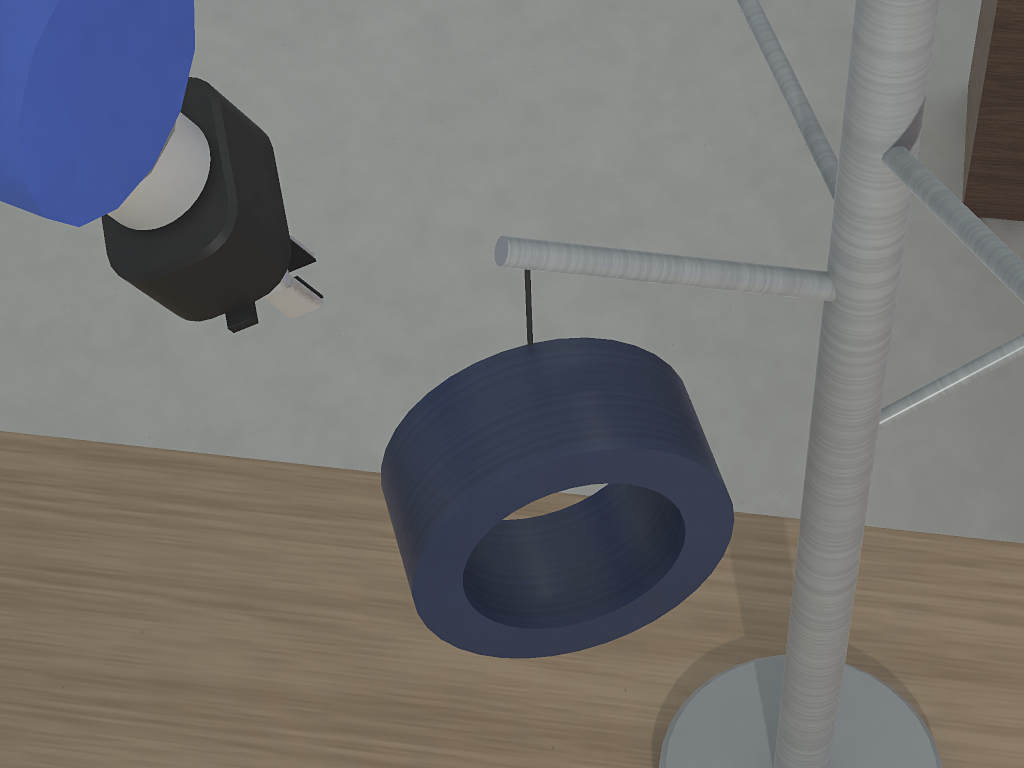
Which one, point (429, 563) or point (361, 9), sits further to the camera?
point (361, 9)

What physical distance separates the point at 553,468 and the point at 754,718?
13.41 inches

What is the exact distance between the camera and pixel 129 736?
103.7 cm

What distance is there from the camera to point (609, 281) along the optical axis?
244.4 centimetres

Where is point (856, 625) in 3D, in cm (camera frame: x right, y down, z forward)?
(16.0, 11.2, 106.3)

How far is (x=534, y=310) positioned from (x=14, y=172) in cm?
167.4

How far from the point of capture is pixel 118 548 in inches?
43.52

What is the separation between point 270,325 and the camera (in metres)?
2.42

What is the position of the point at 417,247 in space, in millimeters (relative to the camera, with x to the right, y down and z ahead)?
(-103, -148, 2485)

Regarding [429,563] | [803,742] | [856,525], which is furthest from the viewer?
[803,742]

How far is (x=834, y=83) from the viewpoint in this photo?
8.639 ft

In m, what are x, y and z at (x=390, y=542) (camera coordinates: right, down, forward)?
(-0.059, 0.076, 1.103)

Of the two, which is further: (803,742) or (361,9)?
(361,9)

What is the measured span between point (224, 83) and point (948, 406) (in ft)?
3.05

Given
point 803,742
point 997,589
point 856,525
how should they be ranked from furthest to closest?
1. point 997,589
2. point 803,742
3. point 856,525

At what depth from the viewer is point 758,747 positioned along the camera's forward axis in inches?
39.62

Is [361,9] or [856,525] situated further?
[361,9]

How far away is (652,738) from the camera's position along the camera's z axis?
102.7 centimetres

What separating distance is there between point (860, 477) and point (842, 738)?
8.76 inches

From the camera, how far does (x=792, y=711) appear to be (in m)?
0.95

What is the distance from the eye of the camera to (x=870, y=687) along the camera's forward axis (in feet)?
3.36

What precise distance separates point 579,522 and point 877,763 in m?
0.26

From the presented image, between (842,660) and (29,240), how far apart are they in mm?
1744
